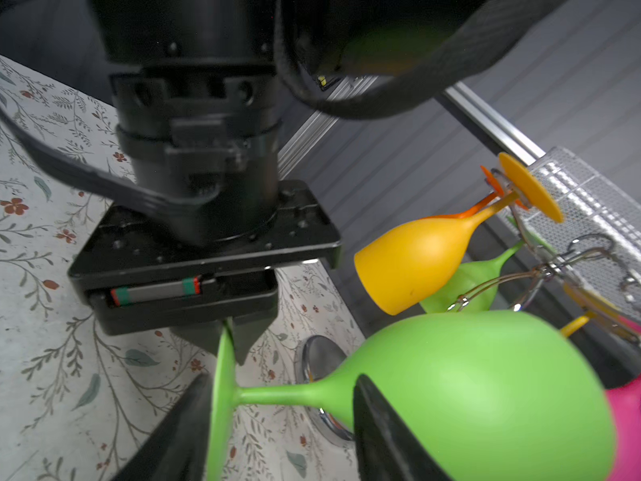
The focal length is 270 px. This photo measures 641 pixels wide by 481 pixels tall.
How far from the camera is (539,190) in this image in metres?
0.252

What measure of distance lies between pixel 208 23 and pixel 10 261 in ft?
0.876

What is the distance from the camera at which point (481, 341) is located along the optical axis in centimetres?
14.3

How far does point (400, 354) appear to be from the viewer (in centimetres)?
14.3

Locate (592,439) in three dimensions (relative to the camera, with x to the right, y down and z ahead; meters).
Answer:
(0.110, 0.076, 0.130)

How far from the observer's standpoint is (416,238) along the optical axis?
28.9cm

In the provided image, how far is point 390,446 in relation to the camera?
7.3cm

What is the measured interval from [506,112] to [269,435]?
27.22 inches

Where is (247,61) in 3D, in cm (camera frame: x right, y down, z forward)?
(-2.1, -4.8, 7.4)

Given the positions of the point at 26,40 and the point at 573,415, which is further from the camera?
the point at 26,40

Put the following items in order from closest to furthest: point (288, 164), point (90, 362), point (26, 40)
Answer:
point (90, 362) → point (26, 40) → point (288, 164)

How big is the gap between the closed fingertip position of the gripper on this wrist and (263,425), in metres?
0.253

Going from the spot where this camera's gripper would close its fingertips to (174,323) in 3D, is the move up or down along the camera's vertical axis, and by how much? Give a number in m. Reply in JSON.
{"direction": "up", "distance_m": 0.018}

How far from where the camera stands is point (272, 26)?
0.250 feet

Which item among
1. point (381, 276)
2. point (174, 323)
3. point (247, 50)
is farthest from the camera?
point (381, 276)

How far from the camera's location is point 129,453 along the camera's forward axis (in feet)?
0.616

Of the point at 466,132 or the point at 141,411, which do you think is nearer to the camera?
the point at 141,411

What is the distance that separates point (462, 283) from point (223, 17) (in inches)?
17.24

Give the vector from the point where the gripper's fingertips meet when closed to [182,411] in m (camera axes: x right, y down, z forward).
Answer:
(-0.023, -0.005, -0.025)

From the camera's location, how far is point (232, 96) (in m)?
0.074

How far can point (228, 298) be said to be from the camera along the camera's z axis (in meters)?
0.103

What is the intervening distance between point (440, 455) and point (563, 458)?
0.157 ft

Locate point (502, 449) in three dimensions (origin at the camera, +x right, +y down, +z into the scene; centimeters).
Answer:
(7.2, 7.9, 12.3)

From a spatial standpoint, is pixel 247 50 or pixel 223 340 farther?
pixel 223 340

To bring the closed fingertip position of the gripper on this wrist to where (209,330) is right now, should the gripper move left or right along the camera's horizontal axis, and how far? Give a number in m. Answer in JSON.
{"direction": "left", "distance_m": 0.033}

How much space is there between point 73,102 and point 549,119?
816 millimetres

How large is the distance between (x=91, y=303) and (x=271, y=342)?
32.0 centimetres
